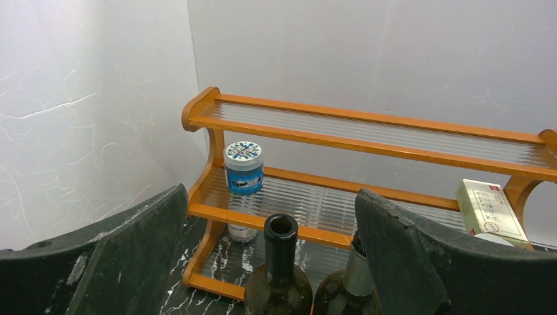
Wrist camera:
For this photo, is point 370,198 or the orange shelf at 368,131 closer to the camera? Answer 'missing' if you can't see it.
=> point 370,198
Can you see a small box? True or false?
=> true
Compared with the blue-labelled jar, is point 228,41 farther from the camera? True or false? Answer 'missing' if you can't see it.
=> true
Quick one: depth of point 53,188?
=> 14.4 inches
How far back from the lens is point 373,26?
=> 19.7 inches
